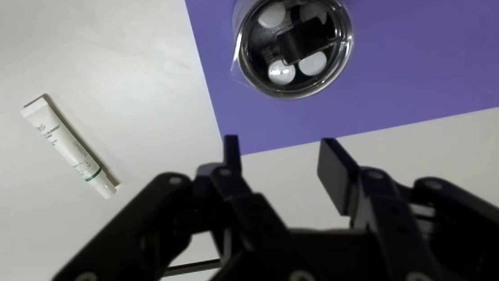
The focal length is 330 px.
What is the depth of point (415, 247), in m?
0.080
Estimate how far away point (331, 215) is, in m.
0.456
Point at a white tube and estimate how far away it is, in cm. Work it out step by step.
Pixel: (66, 143)
Opposite edges: (30, 103), (115, 192)
Apparent size = √((115 − 30)² + (192 − 103)²) = 123 px
Physical size ≈ 14.2 cm
Distance from the camera = focal length × physical size / apparent size = 330 × 14.2 / 123 = 38.1 cm
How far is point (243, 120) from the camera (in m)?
0.381
